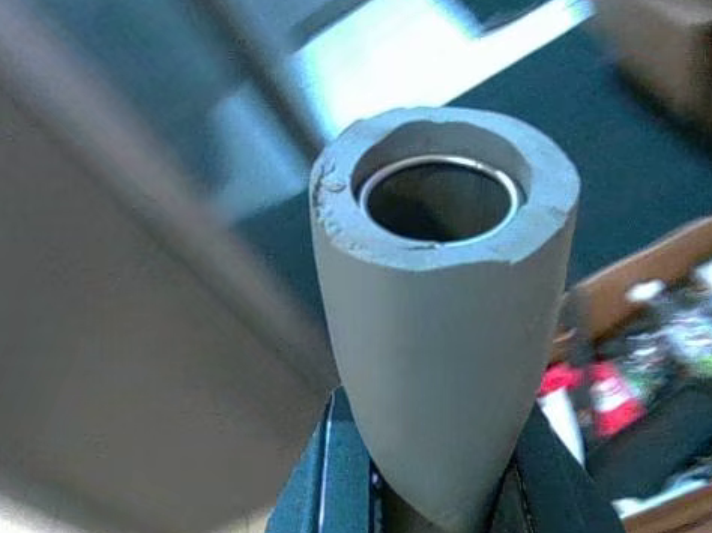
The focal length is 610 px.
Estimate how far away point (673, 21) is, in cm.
95.3
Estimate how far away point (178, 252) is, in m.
0.694
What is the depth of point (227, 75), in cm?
100.0
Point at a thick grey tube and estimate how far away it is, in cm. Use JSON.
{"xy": [440, 325], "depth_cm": 5.9}
